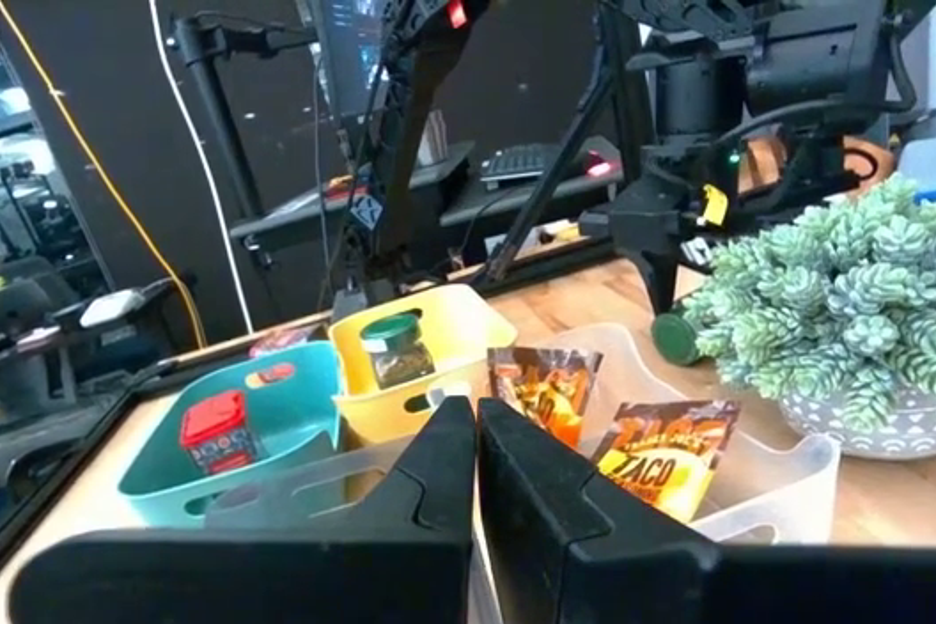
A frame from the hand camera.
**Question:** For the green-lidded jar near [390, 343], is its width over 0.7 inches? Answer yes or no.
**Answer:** Yes

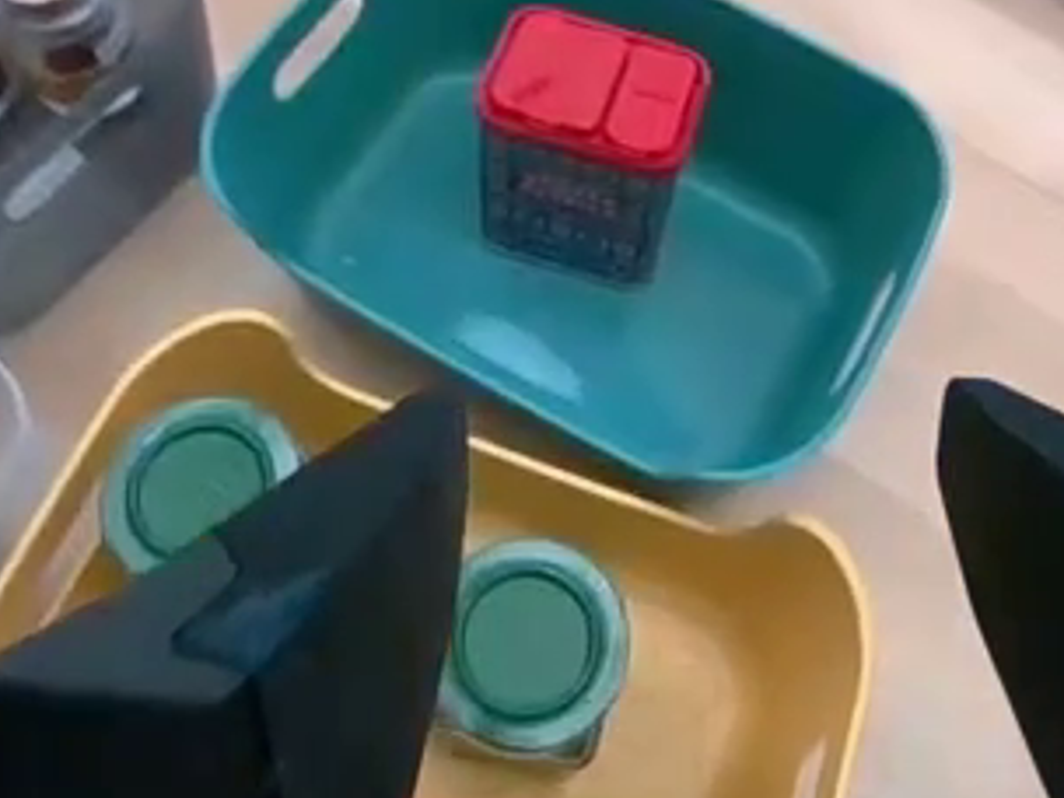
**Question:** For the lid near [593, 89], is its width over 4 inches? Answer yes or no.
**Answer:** No

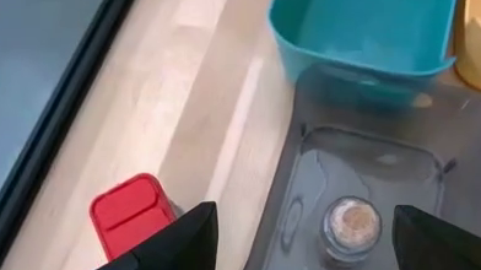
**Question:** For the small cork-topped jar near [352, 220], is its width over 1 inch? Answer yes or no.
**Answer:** Yes

